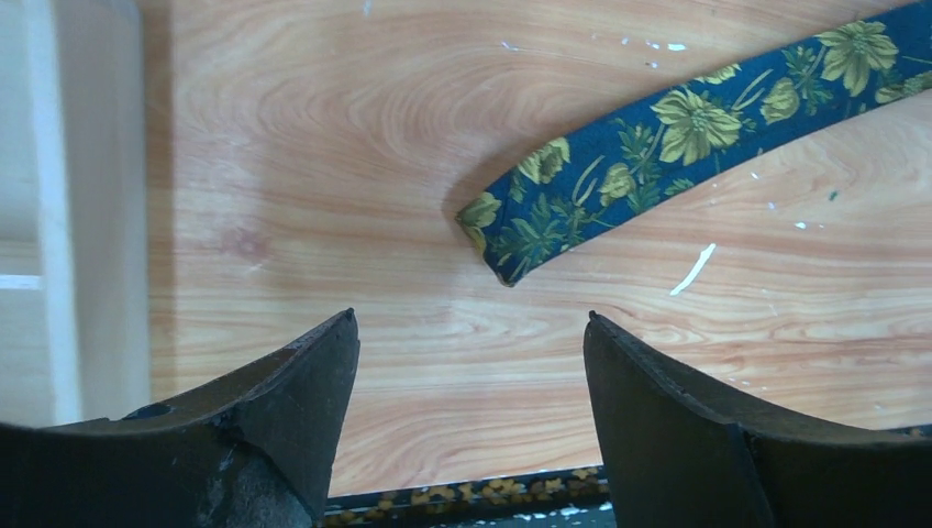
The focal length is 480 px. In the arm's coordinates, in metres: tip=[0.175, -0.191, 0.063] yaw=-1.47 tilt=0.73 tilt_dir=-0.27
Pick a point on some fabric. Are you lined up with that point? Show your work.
Fabric: at (674, 138)
Where the gripper would land, going straight down: (429, 281)
Offset right in the picture ≈ 0.103 m
Offset up in the picture ≈ 0.061 m
Picture right, in the arm's axes = (cos(yaw), sin(yaw)) = (cos(-1.47), sin(-1.47)) = (0.101, -0.995)
Picture up, in the arm's axes = (-sin(yaw), cos(yaw)) = (0.995, 0.101)
Move = offset right * picture right + offset up * picture up = 0.103 * (0.101, -0.995) + 0.061 * (0.995, 0.101) = (0.071, -0.096) m
Target = tip + move = (0.175, -0.191) + (0.071, -0.096) = (0.246, -0.287) m
Length of the move = sqrt(0.071^2 + (-0.096)^2) = 0.119 m
Lined up (within 0.02 m)? 0.119 >= 0.02, so no
